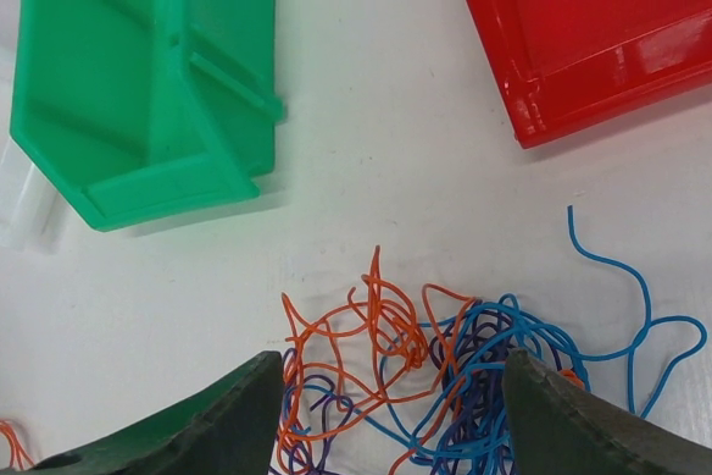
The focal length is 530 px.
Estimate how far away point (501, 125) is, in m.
0.247
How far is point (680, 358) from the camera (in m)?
0.196
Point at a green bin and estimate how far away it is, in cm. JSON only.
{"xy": [148, 106], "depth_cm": 34.2}
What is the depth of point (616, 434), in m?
0.086
